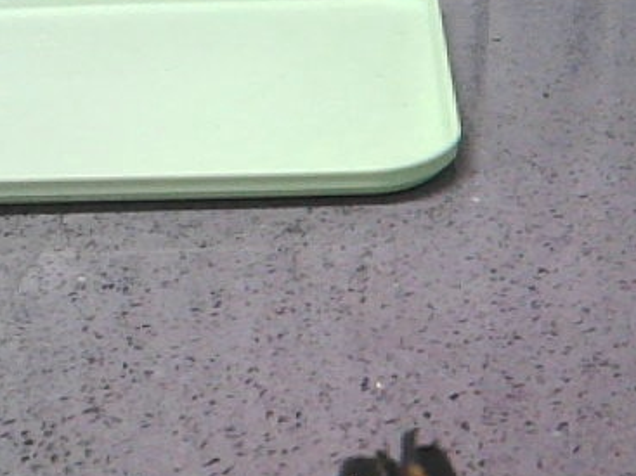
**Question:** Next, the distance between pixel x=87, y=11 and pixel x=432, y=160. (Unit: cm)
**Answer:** Straight line: 30.9 centimeters.

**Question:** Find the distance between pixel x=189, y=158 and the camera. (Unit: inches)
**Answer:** 13.5 inches or so.

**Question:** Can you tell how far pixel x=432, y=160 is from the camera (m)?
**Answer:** Its depth is about 0.303 meters.

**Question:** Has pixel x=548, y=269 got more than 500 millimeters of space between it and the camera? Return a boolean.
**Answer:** False

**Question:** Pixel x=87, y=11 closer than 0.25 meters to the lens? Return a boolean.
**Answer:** False

